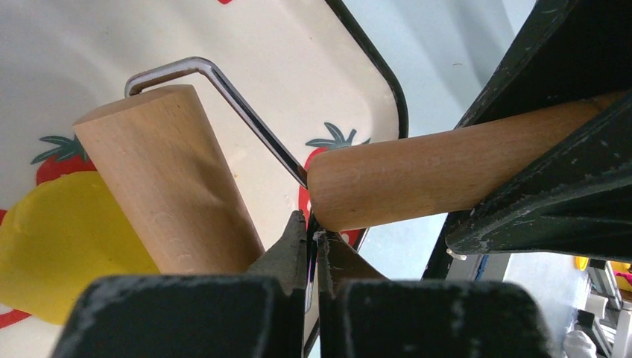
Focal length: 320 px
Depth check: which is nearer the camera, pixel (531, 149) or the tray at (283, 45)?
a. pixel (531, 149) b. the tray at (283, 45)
a. pixel (531, 149)
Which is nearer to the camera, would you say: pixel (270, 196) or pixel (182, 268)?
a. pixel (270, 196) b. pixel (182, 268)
b. pixel (182, 268)
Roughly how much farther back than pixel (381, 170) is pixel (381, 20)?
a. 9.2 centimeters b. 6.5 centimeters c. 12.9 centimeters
c. 12.9 centimeters
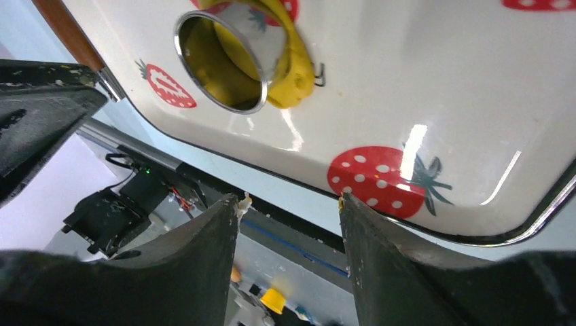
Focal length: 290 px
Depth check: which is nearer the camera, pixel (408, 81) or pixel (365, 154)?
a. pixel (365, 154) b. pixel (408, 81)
b. pixel (408, 81)
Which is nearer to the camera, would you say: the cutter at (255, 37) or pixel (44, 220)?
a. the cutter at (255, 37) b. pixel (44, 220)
a. the cutter at (255, 37)
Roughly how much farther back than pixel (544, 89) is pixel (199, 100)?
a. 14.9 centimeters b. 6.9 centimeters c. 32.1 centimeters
a. 14.9 centimeters
